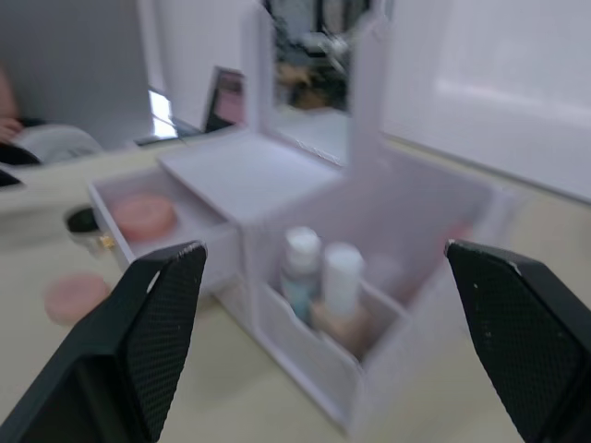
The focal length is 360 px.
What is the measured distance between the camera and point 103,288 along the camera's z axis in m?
0.35

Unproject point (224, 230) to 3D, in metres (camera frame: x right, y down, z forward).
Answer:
(-0.050, 0.010, 0.264)

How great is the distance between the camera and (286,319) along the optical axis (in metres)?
0.27

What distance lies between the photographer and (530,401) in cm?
6.8

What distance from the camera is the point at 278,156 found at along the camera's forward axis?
1.175ft

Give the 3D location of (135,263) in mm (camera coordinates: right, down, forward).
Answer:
(-32, 9, 74)

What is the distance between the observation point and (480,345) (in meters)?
0.09

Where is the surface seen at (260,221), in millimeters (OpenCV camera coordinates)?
(-24, 3, 264)

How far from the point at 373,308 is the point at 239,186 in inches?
5.69

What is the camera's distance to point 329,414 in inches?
9.93

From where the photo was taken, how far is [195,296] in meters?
0.09

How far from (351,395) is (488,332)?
17.0 cm

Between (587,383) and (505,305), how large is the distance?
0.79 inches

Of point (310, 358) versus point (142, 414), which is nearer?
point (142, 414)

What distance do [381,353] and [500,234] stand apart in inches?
5.24

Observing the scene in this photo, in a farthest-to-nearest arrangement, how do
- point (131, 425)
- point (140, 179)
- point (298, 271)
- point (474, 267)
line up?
point (140, 179)
point (298, 271)
point (474, 267)
point (131, 425)

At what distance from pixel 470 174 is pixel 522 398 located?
0.859 feet

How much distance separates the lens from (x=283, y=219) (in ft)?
0.90

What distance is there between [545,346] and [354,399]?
0.615ft

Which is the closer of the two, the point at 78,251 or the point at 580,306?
the point at 580,306

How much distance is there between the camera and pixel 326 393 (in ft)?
0.83

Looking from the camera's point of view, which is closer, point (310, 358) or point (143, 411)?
point (143, 411)

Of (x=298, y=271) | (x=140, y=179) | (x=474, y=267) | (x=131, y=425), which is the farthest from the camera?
(x=140, y=179)
